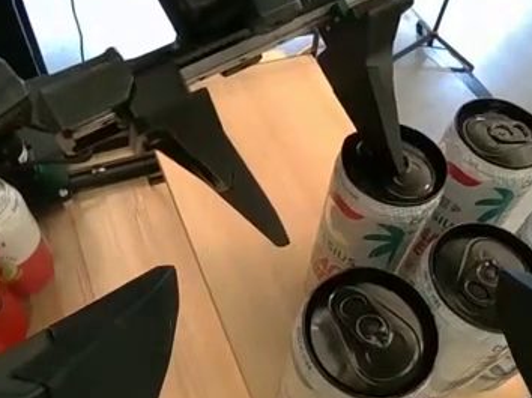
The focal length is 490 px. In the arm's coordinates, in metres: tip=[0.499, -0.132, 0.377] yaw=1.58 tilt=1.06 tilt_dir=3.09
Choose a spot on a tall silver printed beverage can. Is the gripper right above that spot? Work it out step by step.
Tall silver printed beverage can: pixel (365, 332)
Where the gripper would land: below the picture
Offset right in the picture: about 0.021 m
Offset up in the picture: about 0.026 m
Picture right, in the arm's axes = (cos(yaw), sin(yaw)) = (cos(1.58), sin(1.58)) = (-0.009, 1.000)
Picture up, in the arm's axes = (-sin(yaw), cos(yaw)) = (-1.000, -0.009)
Move = offset right * picture right + offset up * picture up = 0.021 * (-0.009, 1.000) + 0.026 * (-1.000, -0.009) = (-0.026, 0.021) m
Target = tip + move = (0.499, -0.132) + (-0.026, 0.021) = (0.473, -0.111) m
Distance to move = sqrt((-0.026)^2 + 0.021^2) = 0.033 m
Lined up (within 0.02 m)? 0.033 >= 0.02, so no
